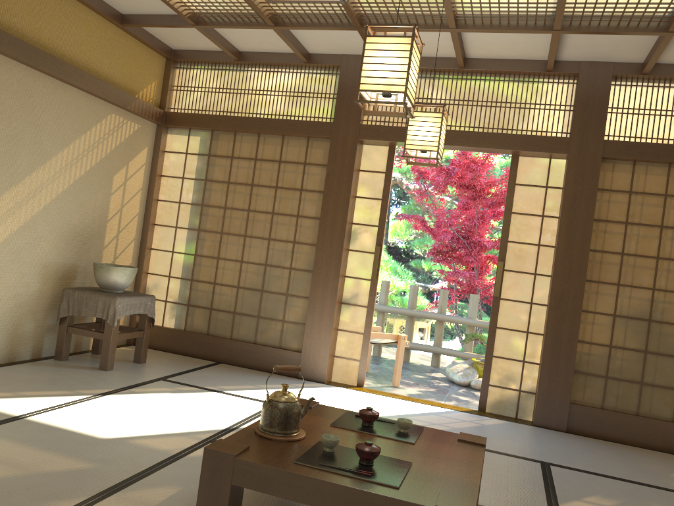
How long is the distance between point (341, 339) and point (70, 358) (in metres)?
2.34

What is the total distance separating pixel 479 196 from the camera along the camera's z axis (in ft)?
25.3

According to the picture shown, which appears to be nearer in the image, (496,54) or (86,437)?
(86,437)

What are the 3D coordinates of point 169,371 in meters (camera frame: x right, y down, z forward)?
(-1.40, 0.99, 4.89)

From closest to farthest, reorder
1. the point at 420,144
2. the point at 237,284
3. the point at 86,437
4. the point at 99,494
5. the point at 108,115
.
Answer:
1. the point at 99,494
2. the point at 86,437
3. the point at 420,144
4. the point at 108,115
5. the point at 237,284

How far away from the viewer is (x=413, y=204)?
37.2 ft

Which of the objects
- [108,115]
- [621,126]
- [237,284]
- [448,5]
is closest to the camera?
[448,5]

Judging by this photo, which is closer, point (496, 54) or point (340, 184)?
point (496, 54)

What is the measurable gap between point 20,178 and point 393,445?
348cm

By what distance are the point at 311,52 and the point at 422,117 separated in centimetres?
218

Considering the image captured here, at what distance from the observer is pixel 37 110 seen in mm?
4445

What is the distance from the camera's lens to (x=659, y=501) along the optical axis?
3.32 metres

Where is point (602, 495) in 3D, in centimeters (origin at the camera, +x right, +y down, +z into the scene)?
(150, 136, 329)

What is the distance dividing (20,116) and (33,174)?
45cm

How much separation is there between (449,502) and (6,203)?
12.6ft

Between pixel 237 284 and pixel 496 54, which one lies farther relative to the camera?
pixel 237 284

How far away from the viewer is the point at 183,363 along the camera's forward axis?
5282 mm

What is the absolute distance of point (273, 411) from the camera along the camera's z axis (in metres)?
2.44

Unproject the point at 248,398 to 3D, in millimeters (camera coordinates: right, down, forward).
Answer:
(-658, 1084, 4341)

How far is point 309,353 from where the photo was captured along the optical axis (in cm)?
530

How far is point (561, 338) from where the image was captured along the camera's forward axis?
470 cm

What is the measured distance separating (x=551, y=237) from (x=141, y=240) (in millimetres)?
3896

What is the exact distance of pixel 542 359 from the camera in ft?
15.5
